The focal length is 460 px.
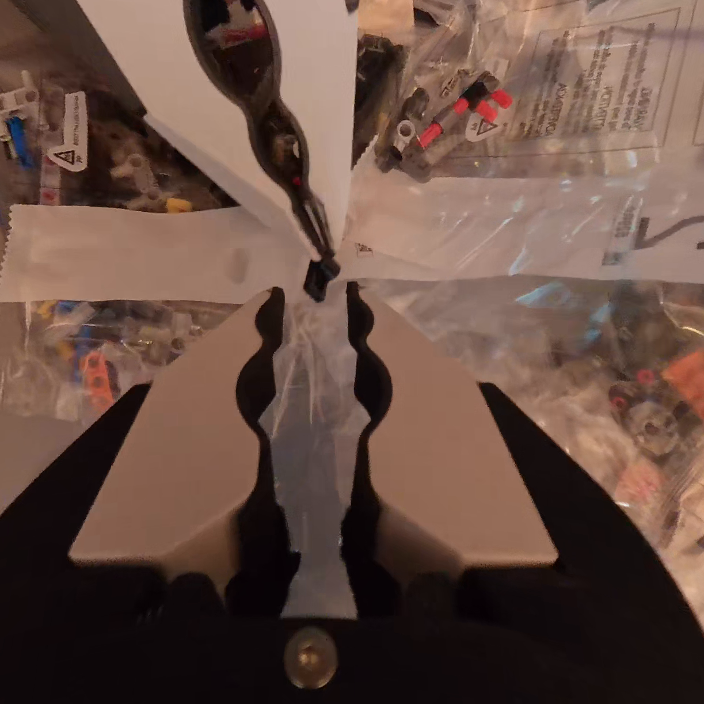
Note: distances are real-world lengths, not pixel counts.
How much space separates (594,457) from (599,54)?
154 millimetres

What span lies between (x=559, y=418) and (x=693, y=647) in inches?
5.55

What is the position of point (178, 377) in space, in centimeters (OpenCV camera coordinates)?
(-3.6, 0.5, 9.2)

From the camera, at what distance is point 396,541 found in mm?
72

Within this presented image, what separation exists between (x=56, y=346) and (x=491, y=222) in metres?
0.18

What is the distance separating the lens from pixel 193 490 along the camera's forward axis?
0.232 ft

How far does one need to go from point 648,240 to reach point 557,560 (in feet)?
0.37

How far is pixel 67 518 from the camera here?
6.5cm

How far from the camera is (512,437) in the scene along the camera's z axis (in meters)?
0.09

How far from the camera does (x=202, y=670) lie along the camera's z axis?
4.8 centimetres

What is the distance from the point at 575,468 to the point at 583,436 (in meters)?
0.12

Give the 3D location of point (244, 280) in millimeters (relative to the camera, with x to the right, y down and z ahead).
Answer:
(-42, -28, 176)

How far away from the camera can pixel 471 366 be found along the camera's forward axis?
0.637 ft

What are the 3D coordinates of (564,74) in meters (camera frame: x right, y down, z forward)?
(0.081, -0.108, 0.183)

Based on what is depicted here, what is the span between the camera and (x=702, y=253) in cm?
13.3

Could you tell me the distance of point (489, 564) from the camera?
2.58 inches

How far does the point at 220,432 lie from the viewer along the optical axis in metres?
0.08
